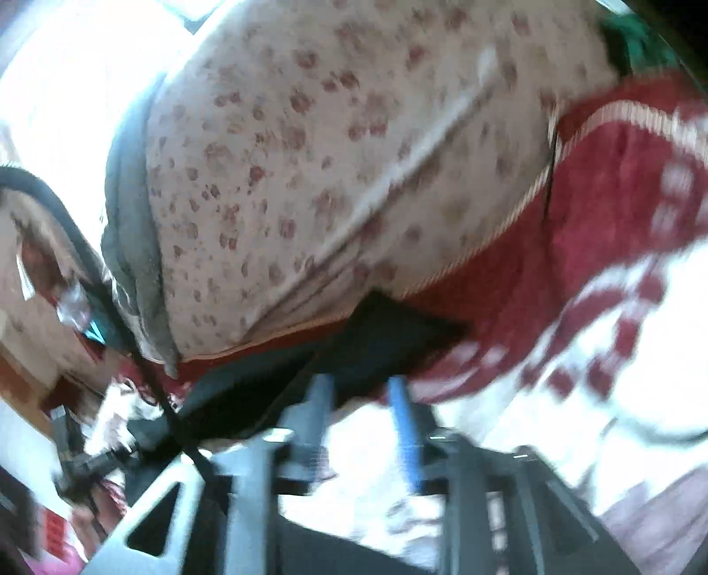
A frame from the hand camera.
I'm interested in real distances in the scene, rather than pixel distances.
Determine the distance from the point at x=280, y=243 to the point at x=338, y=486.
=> 27.4 centimetres.
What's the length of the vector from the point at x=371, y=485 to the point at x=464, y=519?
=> 13.8 centimetres.
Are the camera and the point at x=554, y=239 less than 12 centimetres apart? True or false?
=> False.
